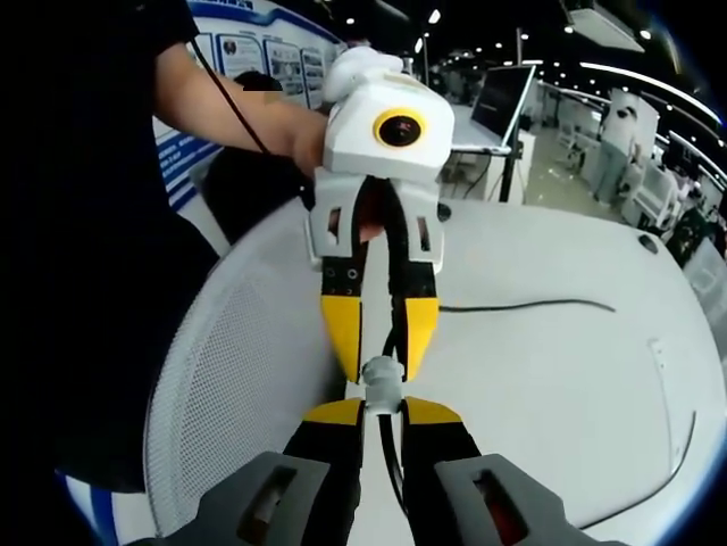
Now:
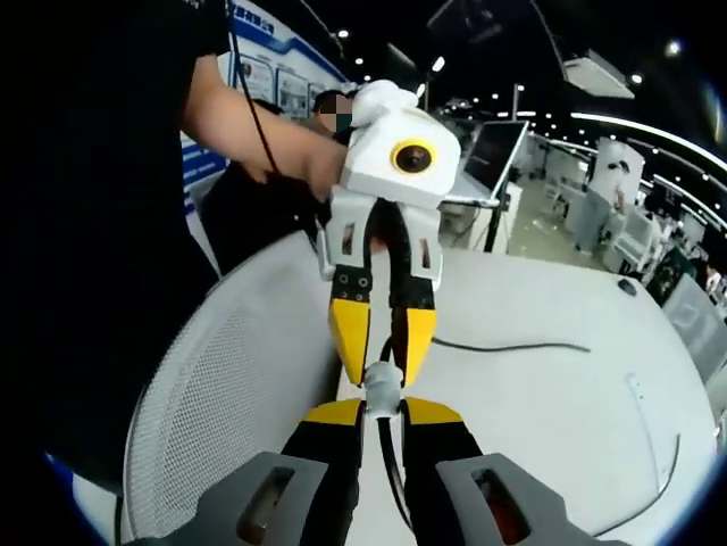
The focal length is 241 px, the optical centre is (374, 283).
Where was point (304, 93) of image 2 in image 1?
[297, 59]
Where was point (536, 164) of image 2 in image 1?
[548, 112]
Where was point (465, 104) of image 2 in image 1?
[468, 54]
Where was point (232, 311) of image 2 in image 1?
[232, 291]
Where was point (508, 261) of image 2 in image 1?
[524, 211]
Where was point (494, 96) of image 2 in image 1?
[498, 45]
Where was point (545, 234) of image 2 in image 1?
[562, 183]
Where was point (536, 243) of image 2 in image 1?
[553, 192]
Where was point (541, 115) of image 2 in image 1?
[549, 63]
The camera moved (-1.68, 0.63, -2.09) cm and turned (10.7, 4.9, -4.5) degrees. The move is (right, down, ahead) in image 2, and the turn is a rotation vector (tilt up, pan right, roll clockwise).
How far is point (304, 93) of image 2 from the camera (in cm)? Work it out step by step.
In image 1: (297, 59)
Lens distortion: too large to triangulate
Depth by eye ≈ 202.1 cm
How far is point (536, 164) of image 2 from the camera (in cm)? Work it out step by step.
In image 1: (548, 112)
Lens distortion: too large to triangulate
Depth by eye ≈ 384.8 cm
